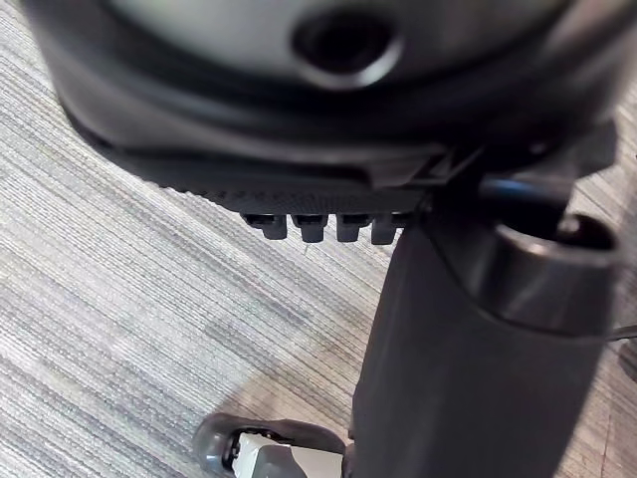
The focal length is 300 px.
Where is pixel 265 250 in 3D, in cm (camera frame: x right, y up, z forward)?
(-8.9, 0.6, 40.6)

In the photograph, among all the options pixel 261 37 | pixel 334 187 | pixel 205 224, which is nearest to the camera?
pixel 261 37

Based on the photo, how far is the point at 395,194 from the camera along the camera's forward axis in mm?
63

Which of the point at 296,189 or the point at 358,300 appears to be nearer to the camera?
the point at 296,189

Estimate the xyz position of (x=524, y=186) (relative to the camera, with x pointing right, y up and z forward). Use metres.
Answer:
(0.033, 0.012, 0.050)

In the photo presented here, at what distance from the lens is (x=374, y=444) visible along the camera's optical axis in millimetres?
65

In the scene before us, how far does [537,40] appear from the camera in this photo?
0.039m

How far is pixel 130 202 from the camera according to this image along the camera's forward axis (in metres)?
0.382

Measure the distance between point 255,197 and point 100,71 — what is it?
0.109 ft

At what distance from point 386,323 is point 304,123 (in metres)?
0.045

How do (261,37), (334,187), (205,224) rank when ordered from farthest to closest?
(205,224), (334,187), (261,37)

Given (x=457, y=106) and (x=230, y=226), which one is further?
(x=230, y=226)

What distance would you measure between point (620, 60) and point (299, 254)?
0.382 m

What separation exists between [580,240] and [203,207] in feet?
1.365

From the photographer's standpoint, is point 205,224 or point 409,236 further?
point 205,224

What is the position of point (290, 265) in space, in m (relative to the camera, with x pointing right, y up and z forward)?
(-0.055, -0.015, 0.408)

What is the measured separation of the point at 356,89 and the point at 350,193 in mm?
22

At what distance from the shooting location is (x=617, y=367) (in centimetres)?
49.6

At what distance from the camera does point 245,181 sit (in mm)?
61

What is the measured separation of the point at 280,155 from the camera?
5.3 centimetres

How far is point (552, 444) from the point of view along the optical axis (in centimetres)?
4.3

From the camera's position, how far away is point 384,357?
65 millimetres
